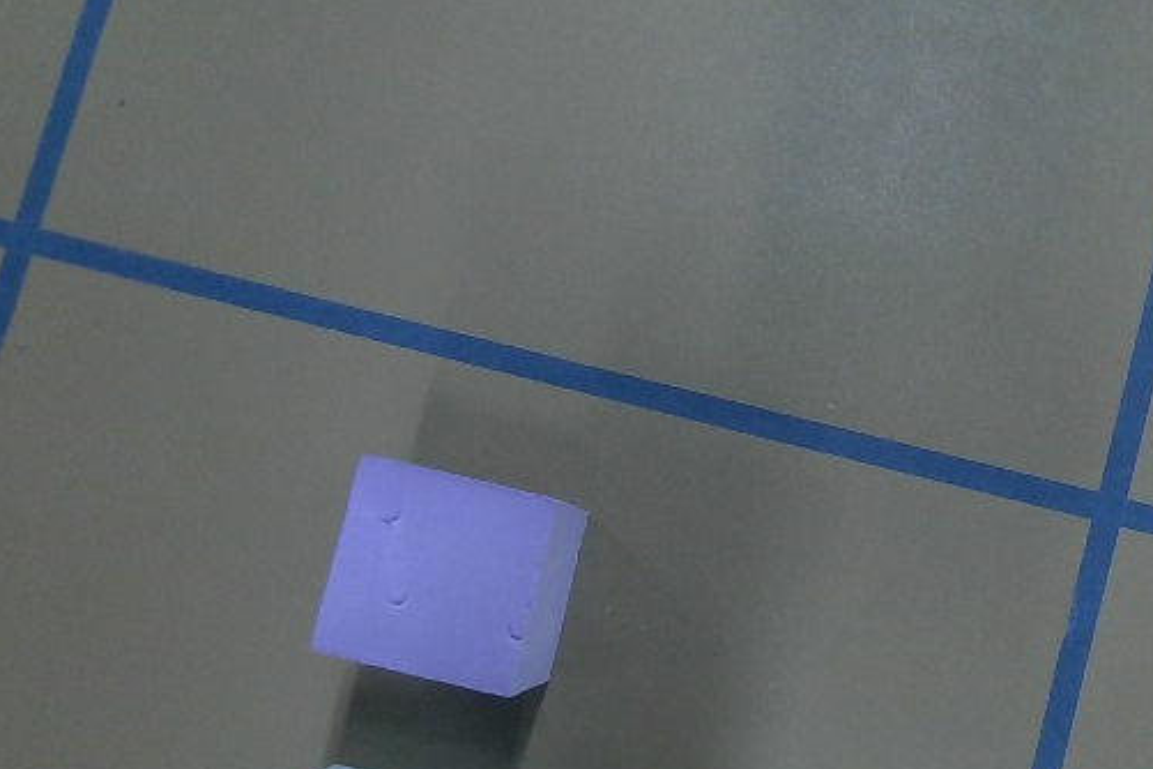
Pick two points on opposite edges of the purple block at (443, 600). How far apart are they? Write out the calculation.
Actual size ≈ 6.0 cm
Opposite edges: (425, 678), (474, 478)
Size in pixels = √((474 − 425)² + (678 − 478)²) = 206 px
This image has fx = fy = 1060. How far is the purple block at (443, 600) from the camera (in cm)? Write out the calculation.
Depth = focal length × actual size / size in pixels = 1060 × 6.0 / 206 = 30.9 cm
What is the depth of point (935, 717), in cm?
36.7
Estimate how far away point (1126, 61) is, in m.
0.38
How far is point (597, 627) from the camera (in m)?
0.37
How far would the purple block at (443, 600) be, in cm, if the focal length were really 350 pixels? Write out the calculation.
Depth = focal length × actual size / size in pixels = 350 × 6.0 / 206 = 10.2 cm
